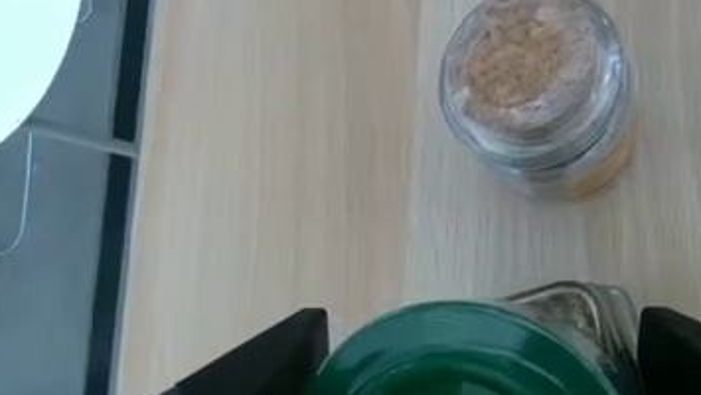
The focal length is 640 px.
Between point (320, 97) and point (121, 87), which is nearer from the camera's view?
point (320, 97)

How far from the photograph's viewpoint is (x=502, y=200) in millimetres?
178

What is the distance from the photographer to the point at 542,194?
16.1 centimetres

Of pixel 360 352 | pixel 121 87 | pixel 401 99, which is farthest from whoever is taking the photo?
pixel 121 87

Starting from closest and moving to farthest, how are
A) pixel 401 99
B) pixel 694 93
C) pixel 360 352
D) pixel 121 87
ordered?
pixel 360 352 → pixel 694 93 → pixel 401 99 → pixel 121 87

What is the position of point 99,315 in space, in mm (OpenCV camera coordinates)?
(-584, 280, 1579)

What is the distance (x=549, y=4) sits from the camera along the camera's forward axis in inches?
4.75

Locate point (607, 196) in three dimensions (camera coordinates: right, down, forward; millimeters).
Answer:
(69, 0, 165)

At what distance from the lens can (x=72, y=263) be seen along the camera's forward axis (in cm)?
164.3

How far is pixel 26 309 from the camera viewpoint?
1696 mm

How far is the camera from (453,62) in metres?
0.130

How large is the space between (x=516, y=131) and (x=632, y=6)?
7.6 cm

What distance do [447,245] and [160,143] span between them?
0.113 m

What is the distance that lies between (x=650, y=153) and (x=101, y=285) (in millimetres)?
1586

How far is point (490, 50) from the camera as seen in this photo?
0.125 m

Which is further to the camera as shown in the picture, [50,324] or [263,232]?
[50,324]

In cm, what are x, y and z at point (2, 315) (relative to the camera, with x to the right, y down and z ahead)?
(-87.4, 30.2, 173.0)

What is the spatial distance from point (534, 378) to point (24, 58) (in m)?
0.797

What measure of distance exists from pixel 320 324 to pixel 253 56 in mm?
142

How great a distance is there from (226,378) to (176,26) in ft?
0.616

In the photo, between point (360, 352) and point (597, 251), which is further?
point (597, 251)

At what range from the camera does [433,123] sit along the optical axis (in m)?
0.191

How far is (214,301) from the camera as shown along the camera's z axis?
8.60 inches
